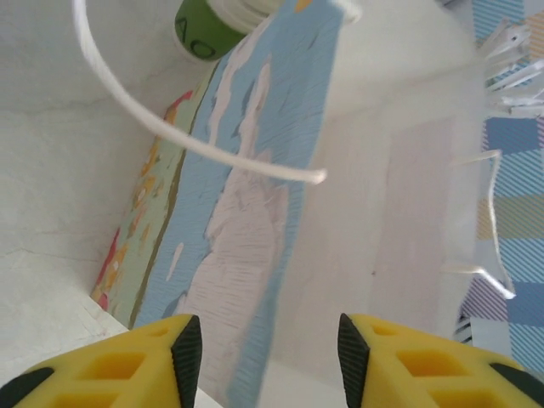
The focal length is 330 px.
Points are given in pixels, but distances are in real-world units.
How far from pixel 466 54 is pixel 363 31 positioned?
0.07 metres

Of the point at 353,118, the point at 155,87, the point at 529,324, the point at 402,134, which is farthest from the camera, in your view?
the point at 529,324

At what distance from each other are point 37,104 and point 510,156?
0.81 metres

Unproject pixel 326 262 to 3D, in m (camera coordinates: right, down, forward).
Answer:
(0.044, 0.042, 0.246)

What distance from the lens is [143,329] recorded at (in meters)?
0.08

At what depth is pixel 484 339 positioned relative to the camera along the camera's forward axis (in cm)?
72.8

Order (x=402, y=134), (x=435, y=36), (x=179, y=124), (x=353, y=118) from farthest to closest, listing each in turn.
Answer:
(x=179, y=124) > (x=353, y=118) > (x=402, y=134) > (x=435, y=36)

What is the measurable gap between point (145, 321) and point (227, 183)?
87mm

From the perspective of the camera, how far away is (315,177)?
104 mm

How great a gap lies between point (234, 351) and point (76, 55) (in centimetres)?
32.5

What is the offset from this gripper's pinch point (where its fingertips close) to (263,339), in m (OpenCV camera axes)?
(-0.002, 0.005, 0.006)

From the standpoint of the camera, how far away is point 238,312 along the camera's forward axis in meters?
0.11

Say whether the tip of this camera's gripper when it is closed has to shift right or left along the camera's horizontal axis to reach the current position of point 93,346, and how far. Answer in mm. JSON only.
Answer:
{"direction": "left", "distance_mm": 38}

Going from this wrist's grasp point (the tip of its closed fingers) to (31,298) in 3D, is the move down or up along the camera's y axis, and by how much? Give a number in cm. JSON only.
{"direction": "down", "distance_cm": 4.2}

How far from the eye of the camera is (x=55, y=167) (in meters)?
0.29

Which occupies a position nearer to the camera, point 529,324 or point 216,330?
point 216,330

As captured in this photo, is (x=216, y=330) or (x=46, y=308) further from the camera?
(x=46, y=308)

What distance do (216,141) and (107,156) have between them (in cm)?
17.9

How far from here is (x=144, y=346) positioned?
0.231 ft

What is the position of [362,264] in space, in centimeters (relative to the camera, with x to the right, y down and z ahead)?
(6.4, 4.0, 22.3)

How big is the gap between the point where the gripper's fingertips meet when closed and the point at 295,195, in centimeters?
4.3

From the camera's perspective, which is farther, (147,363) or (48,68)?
(48,68)

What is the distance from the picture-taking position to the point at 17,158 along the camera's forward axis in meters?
0.28

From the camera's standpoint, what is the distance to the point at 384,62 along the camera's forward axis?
0.21m

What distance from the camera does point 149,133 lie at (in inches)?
13.61

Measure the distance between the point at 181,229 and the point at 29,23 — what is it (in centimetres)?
26.0

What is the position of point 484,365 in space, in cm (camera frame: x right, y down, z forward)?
(4.0, 3.0, 6.2)
